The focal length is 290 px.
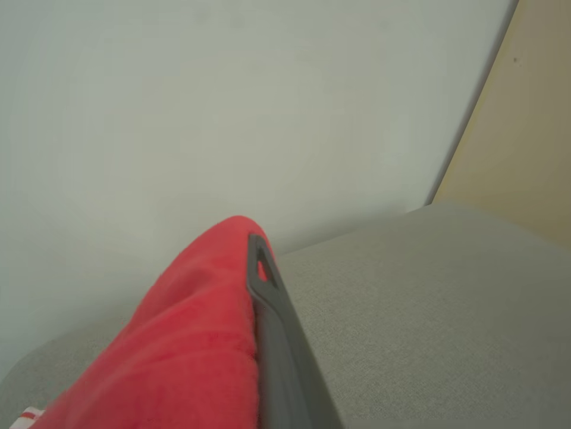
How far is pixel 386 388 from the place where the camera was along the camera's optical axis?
27.3 cm

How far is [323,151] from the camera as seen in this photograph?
1.931ft

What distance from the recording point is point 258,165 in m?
0.52

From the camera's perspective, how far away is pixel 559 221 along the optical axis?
0.73m

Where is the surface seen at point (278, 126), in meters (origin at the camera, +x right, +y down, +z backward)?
(-0.013, -0.149, -0.505)

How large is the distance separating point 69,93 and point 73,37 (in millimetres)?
58

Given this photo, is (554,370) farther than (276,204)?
No

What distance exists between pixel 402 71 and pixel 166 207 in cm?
51.6

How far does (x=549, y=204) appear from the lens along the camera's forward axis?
74.2cm

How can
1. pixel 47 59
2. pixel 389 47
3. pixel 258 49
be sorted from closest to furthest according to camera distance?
1. pixel 47 59
2. pixel 258 49
3. pixel 389 47

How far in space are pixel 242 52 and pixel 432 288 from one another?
428 mm

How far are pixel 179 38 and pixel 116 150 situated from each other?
0.536 feet

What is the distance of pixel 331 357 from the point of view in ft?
0.96

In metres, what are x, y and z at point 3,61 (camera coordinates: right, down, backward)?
(-0.285, -0.158, -0.269)

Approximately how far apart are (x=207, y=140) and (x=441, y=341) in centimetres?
41.2

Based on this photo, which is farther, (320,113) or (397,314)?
(320,113)

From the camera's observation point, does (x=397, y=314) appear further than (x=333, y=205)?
No

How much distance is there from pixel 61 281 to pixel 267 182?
0.38 m

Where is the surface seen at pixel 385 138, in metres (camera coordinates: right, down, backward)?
(0.218, -0.166, -0.675)

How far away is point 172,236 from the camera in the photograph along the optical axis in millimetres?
487

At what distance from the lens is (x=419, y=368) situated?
0.30 m

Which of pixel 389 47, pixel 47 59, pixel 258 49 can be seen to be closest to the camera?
pixel 47 59

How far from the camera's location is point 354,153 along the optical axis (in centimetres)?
64.1
